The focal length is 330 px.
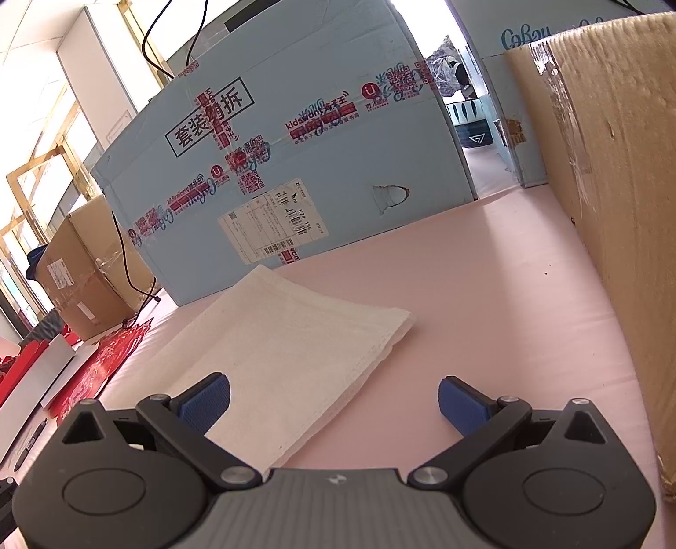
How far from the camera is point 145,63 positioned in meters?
1.69

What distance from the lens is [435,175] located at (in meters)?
0.32

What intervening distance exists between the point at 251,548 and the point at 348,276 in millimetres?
278

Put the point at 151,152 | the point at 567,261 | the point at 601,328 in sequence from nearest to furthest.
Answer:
1. the point at 601,328
2. the point at 567,261
3. the point at 151,152

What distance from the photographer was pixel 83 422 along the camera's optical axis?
6.1 centimetres

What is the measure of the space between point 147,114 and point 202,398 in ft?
1.31

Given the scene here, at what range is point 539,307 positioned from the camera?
6.61 inches

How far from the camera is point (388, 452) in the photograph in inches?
5.46

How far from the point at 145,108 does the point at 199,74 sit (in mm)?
95

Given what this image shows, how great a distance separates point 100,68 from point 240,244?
2221 millimetres

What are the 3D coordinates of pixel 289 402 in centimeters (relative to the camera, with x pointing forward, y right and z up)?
(20.1, -3.2, -8.3)

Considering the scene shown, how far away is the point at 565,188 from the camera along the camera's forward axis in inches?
7.92

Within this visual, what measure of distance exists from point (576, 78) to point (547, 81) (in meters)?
0.06

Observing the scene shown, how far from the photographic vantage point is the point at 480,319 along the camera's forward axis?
0.18 m

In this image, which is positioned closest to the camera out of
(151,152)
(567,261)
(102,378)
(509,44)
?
(567,261)

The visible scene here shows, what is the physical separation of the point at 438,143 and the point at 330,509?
32.0 cm

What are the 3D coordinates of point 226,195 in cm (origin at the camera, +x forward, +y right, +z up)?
(38.3, -13.7, 9.9)

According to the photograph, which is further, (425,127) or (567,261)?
(425,127)

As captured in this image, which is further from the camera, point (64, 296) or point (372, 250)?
point (64, 296)

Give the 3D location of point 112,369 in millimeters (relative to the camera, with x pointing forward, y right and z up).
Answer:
(418, -359, -143)

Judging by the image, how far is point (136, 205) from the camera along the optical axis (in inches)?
16.41

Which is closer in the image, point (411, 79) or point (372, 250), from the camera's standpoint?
point (411, 79)

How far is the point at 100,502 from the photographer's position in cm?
3.5
